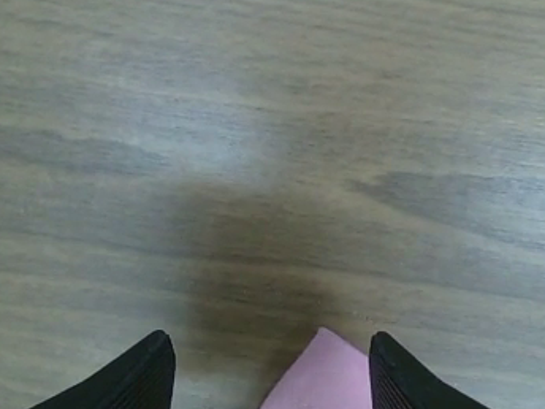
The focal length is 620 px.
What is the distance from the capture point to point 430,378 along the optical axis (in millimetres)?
107

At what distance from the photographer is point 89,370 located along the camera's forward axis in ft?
0.56

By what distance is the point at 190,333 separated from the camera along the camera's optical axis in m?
0.17

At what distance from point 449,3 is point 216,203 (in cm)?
7.6

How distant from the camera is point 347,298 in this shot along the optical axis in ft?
0.54

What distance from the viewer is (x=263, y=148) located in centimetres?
16.0

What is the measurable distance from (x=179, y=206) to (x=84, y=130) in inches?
1.20

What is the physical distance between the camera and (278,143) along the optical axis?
0.525 feet

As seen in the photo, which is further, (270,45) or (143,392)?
(270,45)

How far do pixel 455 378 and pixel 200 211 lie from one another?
0.273ft

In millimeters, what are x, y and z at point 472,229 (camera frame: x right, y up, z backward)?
(52, -6, -161)

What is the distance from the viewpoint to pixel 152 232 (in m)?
0.16

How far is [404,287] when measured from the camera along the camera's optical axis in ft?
0.54

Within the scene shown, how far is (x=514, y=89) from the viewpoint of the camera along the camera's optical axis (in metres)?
0.15

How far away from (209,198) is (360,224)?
40 mm

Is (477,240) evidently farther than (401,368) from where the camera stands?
Yes

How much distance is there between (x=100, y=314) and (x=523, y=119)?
0.400 feet

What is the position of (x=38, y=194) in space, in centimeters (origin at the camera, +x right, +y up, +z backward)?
(-6.1, 0.2, -16.4)

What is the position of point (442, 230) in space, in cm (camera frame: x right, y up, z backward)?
(4.5, -0.7, -16.1)

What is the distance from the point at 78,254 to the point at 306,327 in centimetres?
6.4
